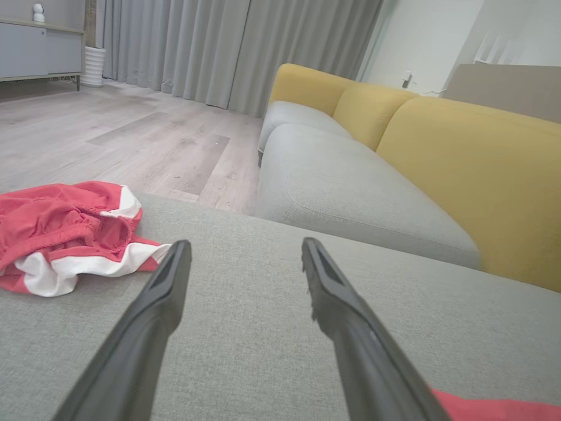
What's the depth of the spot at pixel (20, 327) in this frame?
20.1 centimetres

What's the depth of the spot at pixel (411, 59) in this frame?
231.9 centimetres

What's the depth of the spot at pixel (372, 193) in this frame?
83.4 centimetres

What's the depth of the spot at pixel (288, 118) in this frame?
181.8 centimetres

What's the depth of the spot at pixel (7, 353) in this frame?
18.2 centimetres

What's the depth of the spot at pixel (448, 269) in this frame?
52.6 centimetres

